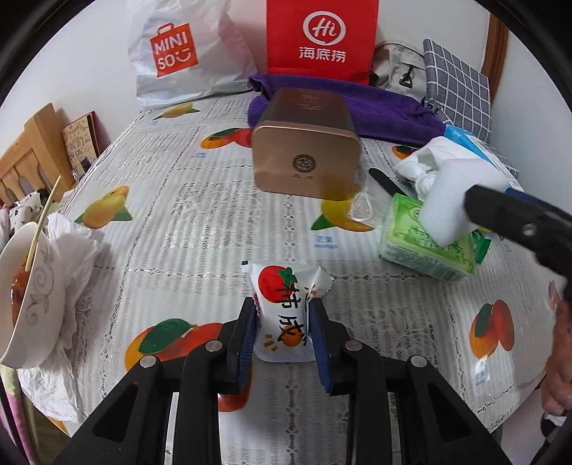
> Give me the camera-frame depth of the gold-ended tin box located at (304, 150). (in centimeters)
14.8
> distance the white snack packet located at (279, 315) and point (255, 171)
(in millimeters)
116
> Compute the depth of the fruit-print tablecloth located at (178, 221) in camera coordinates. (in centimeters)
16.4
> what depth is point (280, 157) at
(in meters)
0.156
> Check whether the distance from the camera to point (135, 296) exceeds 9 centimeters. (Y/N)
Y
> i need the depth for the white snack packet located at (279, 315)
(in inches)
4.3
